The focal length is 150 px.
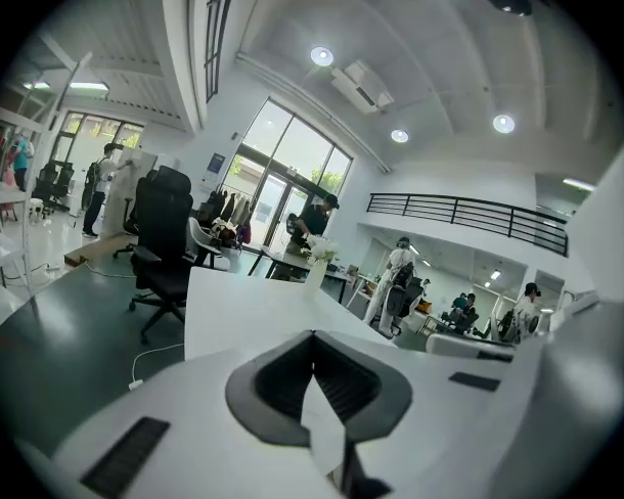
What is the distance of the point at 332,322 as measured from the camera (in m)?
0.560

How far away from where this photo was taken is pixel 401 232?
4.968 metres

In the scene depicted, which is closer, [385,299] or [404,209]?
[385,299]

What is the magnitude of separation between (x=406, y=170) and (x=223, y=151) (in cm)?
563.1

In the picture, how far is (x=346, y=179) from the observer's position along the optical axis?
5068 mm

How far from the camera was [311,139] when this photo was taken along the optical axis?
428.8cm

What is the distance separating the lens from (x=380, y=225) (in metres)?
4.858

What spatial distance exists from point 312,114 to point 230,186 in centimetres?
325.1

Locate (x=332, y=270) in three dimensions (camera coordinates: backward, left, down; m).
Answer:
(-2.080, -0.286, 0.286)

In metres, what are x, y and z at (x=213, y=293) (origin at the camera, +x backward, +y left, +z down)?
(-0.417, 0.304, 0.136)

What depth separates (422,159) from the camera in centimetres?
416.5

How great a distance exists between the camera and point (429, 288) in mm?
6134

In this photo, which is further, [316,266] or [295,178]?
[295,178]

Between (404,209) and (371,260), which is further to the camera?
(371,260)

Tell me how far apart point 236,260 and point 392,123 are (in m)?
6.144

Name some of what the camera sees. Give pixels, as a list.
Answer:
- black office chair (161,248)

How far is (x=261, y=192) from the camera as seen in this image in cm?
397.8

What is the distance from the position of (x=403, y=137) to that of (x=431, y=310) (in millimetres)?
6942
